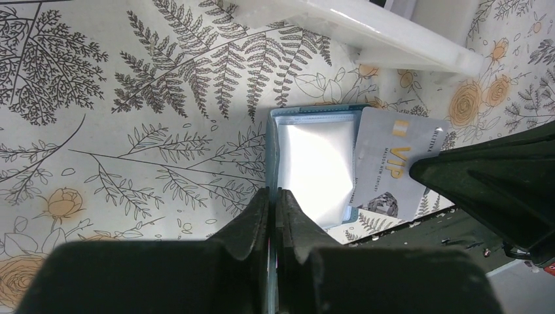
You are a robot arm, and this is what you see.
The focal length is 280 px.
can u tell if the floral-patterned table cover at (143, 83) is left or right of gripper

Left

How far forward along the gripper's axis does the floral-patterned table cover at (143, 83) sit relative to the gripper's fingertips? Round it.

Approximately 5 cm

